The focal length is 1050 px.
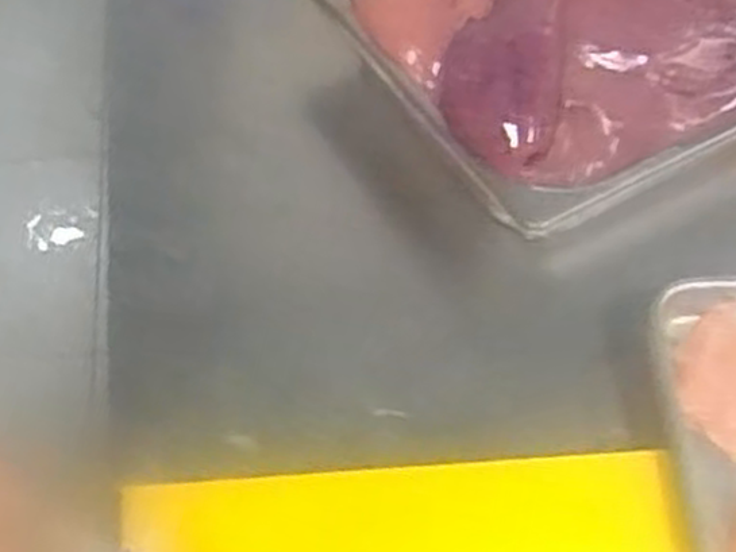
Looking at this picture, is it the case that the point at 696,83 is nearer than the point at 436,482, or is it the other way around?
the point at 436,482

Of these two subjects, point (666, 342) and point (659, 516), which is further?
point (666, 342)

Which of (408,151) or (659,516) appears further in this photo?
(408,151)

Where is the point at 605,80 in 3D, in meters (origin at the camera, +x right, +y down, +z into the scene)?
(0.145, -0.119, 0.677)

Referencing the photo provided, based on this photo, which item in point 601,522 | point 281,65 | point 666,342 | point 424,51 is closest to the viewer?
point 601,522

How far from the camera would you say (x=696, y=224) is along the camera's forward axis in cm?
73.0

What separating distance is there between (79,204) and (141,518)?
1.347 m

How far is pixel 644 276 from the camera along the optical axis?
0.710m

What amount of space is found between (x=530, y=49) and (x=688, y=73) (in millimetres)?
96

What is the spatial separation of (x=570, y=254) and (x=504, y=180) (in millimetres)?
92

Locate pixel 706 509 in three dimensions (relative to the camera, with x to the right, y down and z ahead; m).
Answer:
(0.182, 0.126, 0.572)

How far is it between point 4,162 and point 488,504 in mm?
1496

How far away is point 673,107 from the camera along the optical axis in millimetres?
671

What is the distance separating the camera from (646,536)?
560 millimetres

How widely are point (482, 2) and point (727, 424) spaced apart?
0.998 feet

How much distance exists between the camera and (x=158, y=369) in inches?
26.22

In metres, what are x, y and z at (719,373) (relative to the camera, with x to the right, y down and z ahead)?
(0.201, 0.057, 0.620)

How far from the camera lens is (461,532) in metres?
0.569

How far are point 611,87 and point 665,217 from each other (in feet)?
0.347

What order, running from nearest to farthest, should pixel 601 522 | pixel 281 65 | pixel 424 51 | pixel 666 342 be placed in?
pixel 601 522
pixel 666 342
pixel 424 51
pixel 281 65

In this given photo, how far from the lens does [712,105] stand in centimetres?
67.4

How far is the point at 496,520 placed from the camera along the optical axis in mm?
568

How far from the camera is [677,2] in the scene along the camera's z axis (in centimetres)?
68.8
